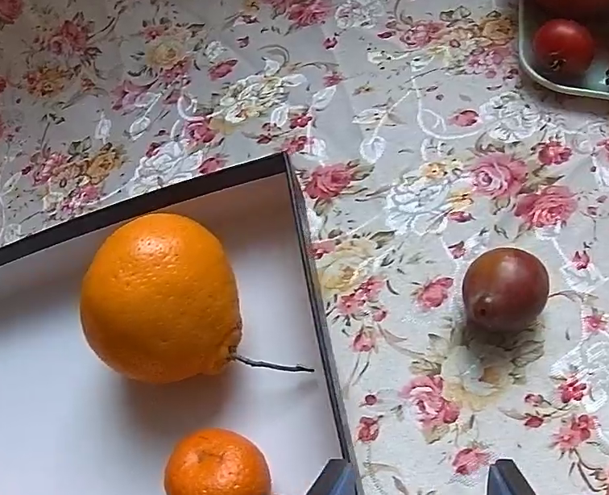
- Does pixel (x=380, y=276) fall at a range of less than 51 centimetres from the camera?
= Yep.
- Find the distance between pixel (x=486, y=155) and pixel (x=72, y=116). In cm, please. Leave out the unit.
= 26.1
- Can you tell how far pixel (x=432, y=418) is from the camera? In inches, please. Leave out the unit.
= 9.2
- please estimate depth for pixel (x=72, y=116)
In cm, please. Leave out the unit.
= 37.1
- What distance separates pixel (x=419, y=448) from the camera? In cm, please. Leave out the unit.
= 22.8
